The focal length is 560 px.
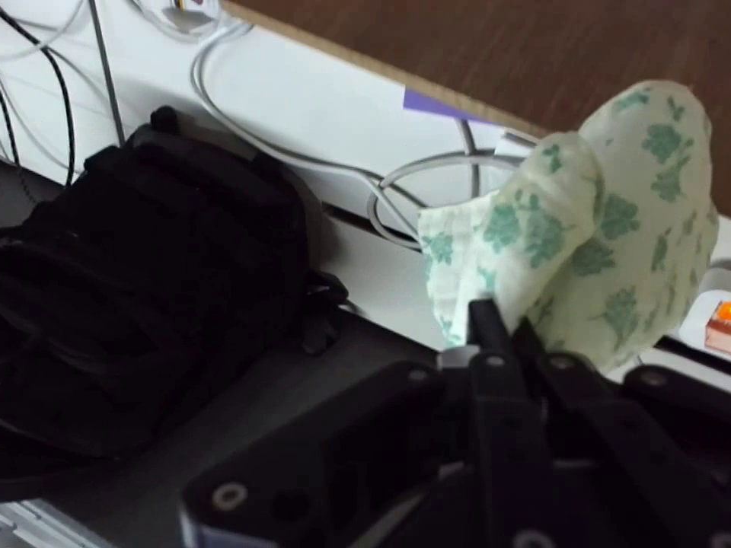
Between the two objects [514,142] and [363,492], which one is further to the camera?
[514,142]

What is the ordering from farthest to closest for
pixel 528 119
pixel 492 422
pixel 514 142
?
1. pixel 514 142
2. pixel 528 119
3. pixel 492 422

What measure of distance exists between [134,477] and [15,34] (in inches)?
25.40

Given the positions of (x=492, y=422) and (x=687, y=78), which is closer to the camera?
(x=492, y=422)

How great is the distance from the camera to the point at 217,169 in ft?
2.376

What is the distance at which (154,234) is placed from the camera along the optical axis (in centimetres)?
69.9

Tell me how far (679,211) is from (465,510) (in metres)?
0.131

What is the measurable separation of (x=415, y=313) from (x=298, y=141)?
0.909ft

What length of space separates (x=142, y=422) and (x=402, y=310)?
1.159ft

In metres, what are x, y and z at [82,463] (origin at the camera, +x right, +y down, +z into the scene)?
(-0.299, 0.202, 0.611)

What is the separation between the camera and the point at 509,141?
21.62 inches

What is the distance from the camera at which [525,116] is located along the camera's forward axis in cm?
28.7

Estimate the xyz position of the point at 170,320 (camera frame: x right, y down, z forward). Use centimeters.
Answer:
(-21.6, 5.2, 63.5)

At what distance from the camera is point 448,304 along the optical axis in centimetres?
19.2

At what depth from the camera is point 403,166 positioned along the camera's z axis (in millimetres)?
641

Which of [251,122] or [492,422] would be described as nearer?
[492,422]

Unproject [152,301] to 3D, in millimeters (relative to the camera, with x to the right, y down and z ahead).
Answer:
(-239, 31, 644)

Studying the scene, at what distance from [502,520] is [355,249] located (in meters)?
0.693

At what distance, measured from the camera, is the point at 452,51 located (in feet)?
1.016

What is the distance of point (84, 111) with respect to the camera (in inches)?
34.05

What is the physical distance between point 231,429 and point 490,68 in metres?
0.583

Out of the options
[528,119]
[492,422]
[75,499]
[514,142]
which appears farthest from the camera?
[75,499]

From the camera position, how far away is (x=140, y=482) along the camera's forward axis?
68.4 cm
